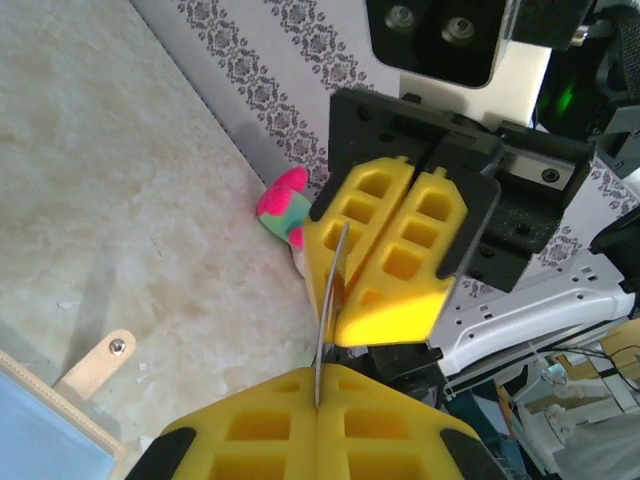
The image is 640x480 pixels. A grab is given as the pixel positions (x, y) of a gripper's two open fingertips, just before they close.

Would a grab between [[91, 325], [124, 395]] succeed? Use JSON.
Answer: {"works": true}

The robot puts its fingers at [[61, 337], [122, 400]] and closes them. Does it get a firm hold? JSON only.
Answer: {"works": true}

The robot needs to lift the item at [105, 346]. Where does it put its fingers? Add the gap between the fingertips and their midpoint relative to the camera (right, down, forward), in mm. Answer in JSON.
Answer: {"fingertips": [[73, 344], [121, 383]], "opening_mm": 43, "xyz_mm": [-149, 84, 270]}

